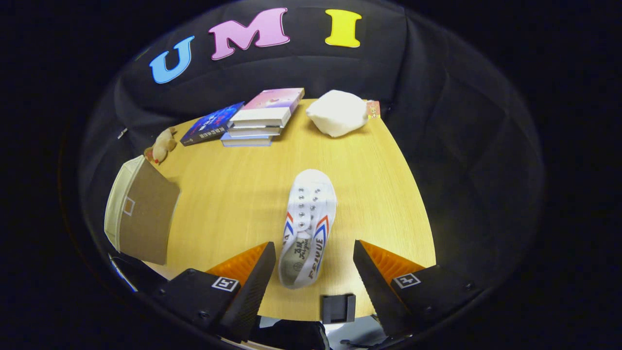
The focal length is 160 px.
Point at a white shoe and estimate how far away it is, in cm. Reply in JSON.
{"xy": [307, 228], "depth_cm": 22.8}
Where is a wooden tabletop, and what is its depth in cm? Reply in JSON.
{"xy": [233, 195], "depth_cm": 33.3}
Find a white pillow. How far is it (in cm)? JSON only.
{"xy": [338, 113], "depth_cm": 36.3}
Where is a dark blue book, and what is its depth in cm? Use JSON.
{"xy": [211, 124], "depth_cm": 43.7}
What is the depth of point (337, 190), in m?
0.322
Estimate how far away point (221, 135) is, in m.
0.485
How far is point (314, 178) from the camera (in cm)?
29.5
